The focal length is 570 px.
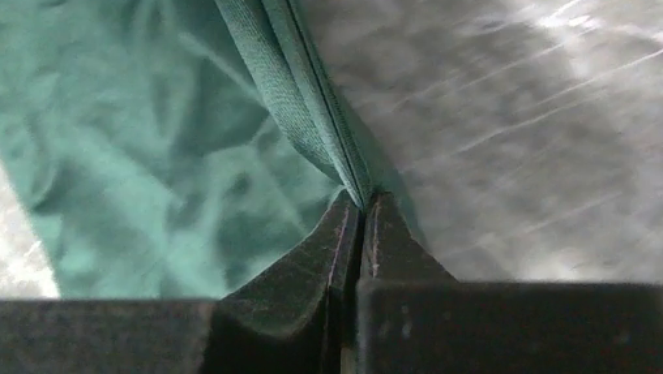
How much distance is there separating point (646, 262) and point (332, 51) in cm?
13.0

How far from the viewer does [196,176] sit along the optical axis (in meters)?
0.256

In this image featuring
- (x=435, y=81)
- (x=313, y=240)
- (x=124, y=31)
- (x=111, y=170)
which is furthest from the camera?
(x=111, y=170)

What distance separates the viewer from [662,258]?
6.77 inches

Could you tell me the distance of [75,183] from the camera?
0.294m

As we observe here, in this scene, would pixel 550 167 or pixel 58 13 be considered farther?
pixel 58 13

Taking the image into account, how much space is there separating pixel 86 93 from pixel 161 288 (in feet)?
0.323

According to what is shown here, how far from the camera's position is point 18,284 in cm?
33.9

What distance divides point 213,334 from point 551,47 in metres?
0.165

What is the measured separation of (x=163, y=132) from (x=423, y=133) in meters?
0.122

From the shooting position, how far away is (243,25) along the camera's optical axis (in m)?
0.216

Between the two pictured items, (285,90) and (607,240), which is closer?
(607,240)

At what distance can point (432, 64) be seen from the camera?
0.192 meters

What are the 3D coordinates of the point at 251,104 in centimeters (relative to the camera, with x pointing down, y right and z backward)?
(-3.4, -3.2, -23.3)

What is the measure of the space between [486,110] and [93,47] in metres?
0.184

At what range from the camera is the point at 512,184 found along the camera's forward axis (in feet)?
0.621

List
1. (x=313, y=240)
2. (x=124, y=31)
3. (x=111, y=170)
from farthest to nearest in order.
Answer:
(x=111, y=170), (x=124, y=31), (x=313, y=240)

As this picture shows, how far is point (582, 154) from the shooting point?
0.175 m

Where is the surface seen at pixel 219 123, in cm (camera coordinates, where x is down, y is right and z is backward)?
(-2.7, -4.6, -24.3)

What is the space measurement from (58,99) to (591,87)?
0.244 metres

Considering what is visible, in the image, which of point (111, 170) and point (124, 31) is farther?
point (111, 170)

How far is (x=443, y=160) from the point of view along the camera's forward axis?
7.84 inches

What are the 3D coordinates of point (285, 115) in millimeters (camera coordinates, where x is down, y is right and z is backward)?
(-28, -17, -218)
